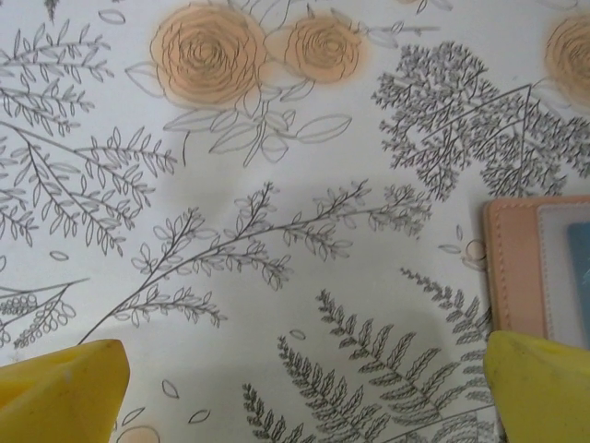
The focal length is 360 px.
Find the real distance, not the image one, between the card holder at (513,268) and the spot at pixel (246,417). 0.102 meters
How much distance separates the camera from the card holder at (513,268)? 0.123 meters
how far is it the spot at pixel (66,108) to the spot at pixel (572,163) 0.182 meters
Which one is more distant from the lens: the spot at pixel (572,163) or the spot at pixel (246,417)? the spot at pixel (572,163)
